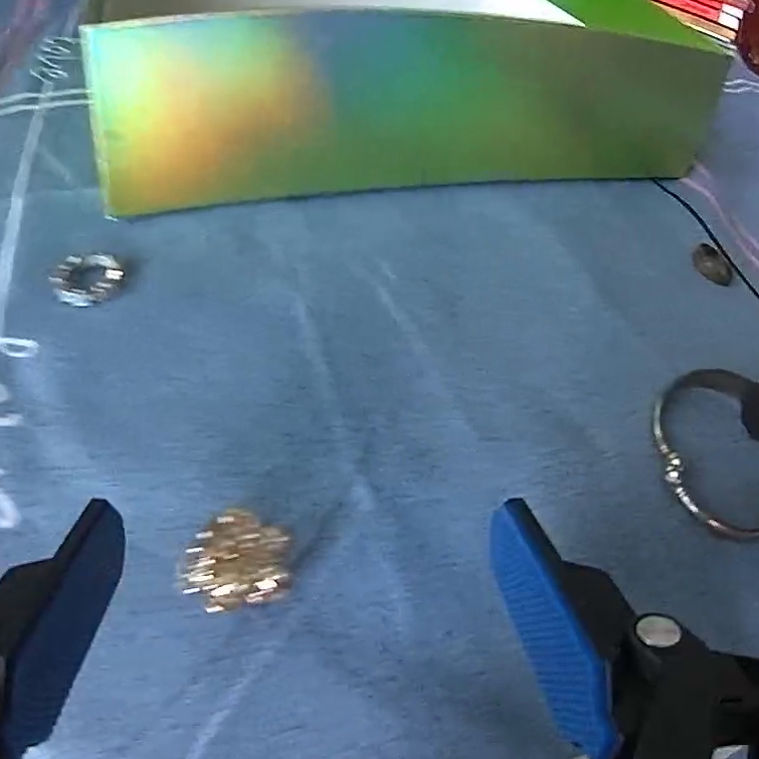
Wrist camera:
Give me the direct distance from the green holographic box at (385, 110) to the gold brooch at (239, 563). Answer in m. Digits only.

0.154

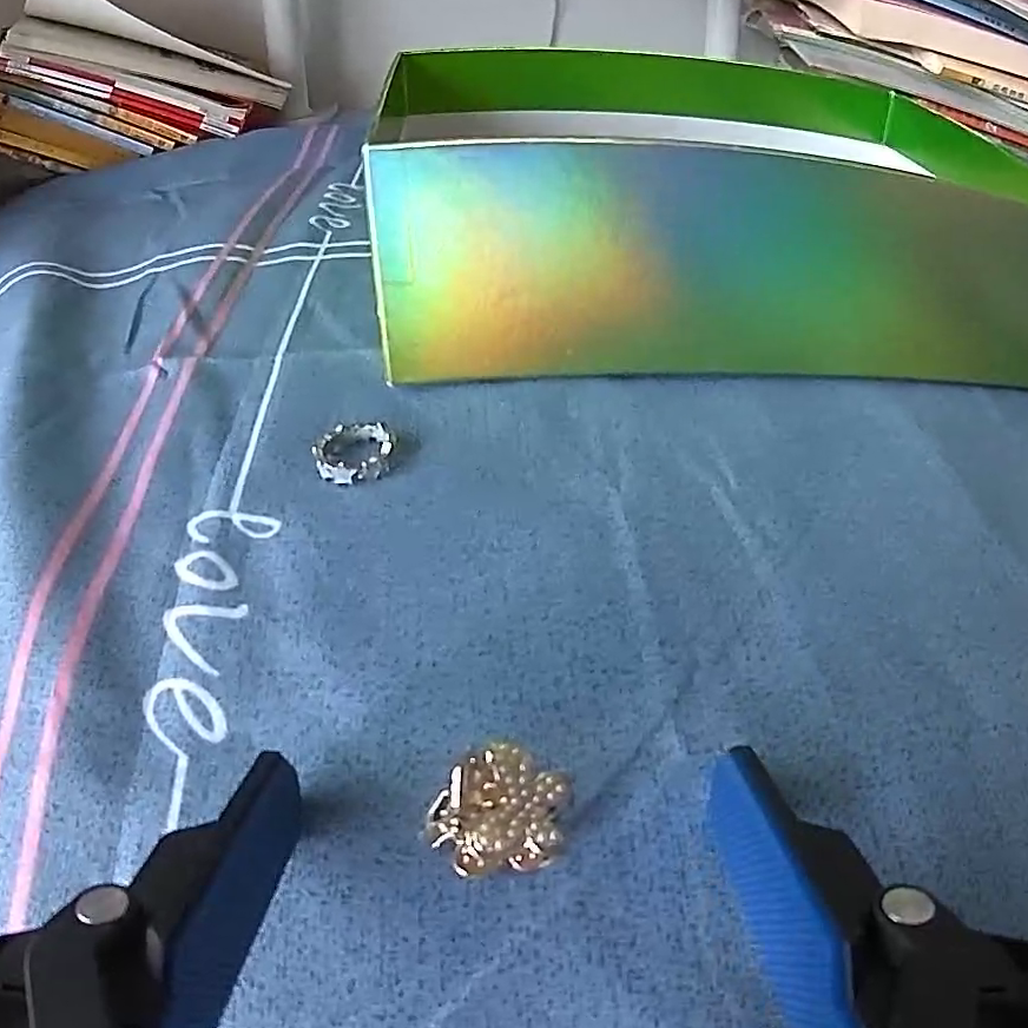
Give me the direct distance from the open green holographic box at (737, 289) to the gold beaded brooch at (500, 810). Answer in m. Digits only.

0.154

